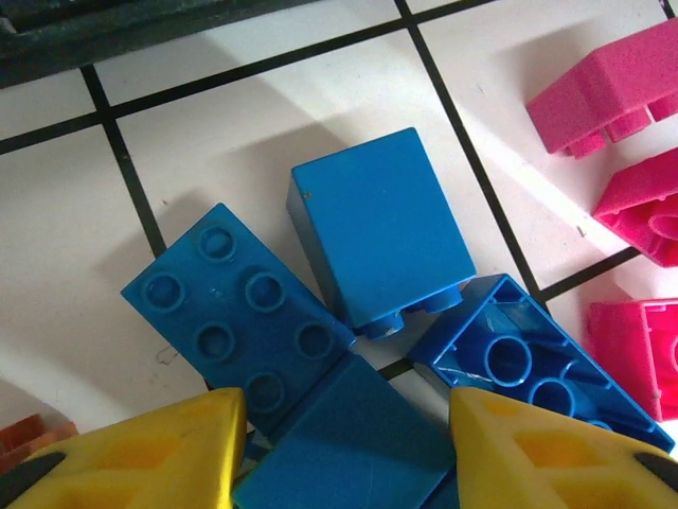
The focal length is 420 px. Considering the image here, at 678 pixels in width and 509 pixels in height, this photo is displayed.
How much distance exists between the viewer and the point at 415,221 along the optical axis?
0.096 m

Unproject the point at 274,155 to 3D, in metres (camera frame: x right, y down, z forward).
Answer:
(-0.019, -0.030, 0.125)

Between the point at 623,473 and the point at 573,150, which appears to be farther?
the point at 573,150

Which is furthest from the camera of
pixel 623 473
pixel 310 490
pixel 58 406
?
pixel 58 406

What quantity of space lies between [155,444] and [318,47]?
118 millimetres

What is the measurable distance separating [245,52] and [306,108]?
0.025 m

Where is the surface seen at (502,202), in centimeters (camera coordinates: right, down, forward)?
(5.4, -1.8, 13.5)

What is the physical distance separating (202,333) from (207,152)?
0.056 m

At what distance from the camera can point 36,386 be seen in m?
0.108

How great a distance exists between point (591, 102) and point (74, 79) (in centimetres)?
14.8

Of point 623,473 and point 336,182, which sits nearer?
point 623,473

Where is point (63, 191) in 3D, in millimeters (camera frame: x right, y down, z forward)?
(-76, -18, 115)

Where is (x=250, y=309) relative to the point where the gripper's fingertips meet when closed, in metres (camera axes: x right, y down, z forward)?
(-0.021, -0.022, 0.004)

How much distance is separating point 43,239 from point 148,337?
3.9cm

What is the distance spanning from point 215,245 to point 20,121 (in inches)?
2.78

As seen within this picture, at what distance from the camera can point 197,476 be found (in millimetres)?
66

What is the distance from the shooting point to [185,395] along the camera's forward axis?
0.113 metres

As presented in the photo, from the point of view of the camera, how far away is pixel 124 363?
0.366 feet

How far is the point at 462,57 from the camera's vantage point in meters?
0.139

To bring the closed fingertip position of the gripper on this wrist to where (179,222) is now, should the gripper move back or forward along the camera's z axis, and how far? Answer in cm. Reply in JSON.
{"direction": "forward", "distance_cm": 2.5}

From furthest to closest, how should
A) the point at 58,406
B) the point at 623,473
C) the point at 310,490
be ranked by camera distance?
1. the point at 58,406
2. the point at 310,490
3. the point at 623,473

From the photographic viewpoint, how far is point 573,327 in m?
0.133

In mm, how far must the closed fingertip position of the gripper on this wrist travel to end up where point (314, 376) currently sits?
10

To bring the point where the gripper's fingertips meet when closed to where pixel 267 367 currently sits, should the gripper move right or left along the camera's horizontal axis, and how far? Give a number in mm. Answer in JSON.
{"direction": "left", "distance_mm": 17}

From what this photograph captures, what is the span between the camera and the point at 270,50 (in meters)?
0.129

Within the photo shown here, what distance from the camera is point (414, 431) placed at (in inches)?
3.54

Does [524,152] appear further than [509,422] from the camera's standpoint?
Yes
